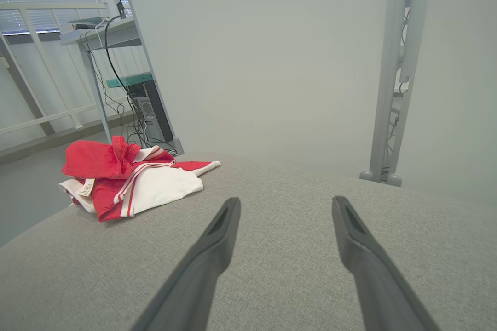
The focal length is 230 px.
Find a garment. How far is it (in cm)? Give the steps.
Position in the image: (139, 180)
Opposite edges: (63, 166), (182, 197)
Span in pixels = √((182 − 63)² + (197 − 166)²) = 123 px
Physical span ≈ 22.0 cm
Distance from the camera = focal length × physical span ÷ span in pixels = 230 × 22.0 ÷ 123 = 41.1 cm
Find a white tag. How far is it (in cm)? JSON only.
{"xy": [83, 191], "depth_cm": 36.3}
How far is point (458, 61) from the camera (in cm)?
45.4
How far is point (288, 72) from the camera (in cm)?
66.7
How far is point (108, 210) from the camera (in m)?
0.344
